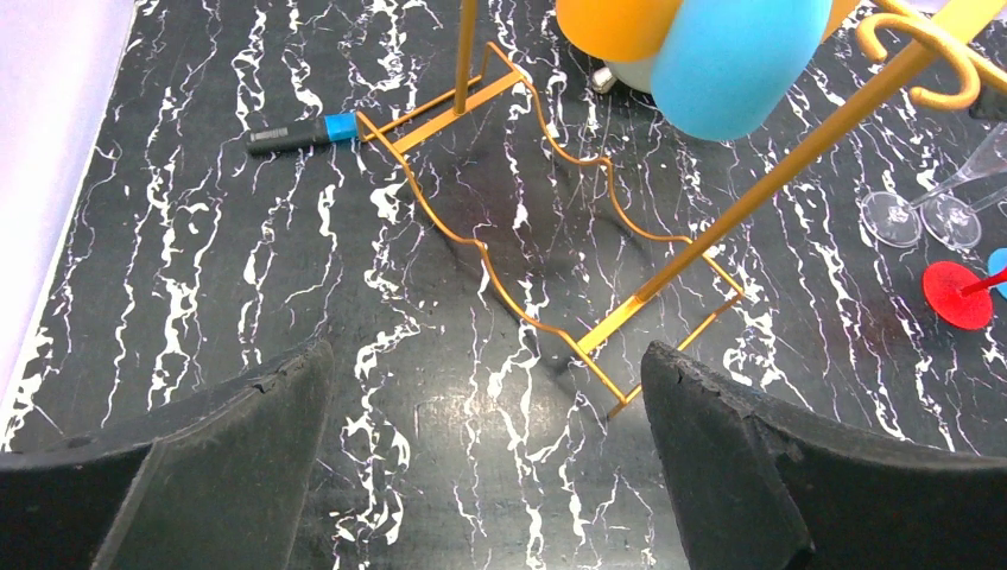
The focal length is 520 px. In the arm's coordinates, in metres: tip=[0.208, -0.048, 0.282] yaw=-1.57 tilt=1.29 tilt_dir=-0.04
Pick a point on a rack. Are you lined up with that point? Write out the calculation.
Rack: pixel (942, 35)
Going straight down, the gripper lands at: (438, 452)
Gap right in the image ≈ 0.121 m
Gap up in the image ≈ 0.080 m
Image right, in the arm's axes = (cos(yaw), sin(yaw)) = (cos(-1.57), sin(-1.57)) = (0.001, -1.000)
Image up, in the arm's axes = (-sin(yaw), cos(yaw)) = (1.000, 0.001)
Move = gap right * image right + gap up * image up = 0.121 * (0.001, -1.000) + 0.080 * (1.000, 0.001) = (0.080, -0.121) m
Goal = tip + move = (0.208, -0.048) + (0.080, -0.121) = (0.288, -0.169) m
Length of the move = sqrt(0.080^2 + (-0.121)^2) = 0.145 m
Lined up (within 0.02 m)? 0.145 >= 0.02, so no
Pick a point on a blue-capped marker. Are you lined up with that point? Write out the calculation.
Blue-capped marker: pixel (330, 130)
Going straight down, the gripper lands at: (438, 452)
Gap right in the image ≈ -0.114 m
Gap up in the image ≈ 0.282 m
Image right, in the arm's axes = (cos(yaw), sin(yaw)) = (cos(-1.57), sin(-1.57)) = (0.001, -1.000)
Image up, in the arm's axes = (-sin(yaw), cos(yaw)) = (1.000, 0.001)
Move = gap right * image right + gap up * image up = -0.114 * (0.001, -1.000) + 0.282 * (1.000, 0.001) = (0.282, 0.114) m
Goal = tip + move = (0.208, -0.048) + (0.282, 0.114) = (0.490, 0.066) m
Length of the move = sqrt(0.282^2 + 0.114^2) = 0.304 m
Lined up (within 0.02 m)? 0.304 >= 0.02, so no
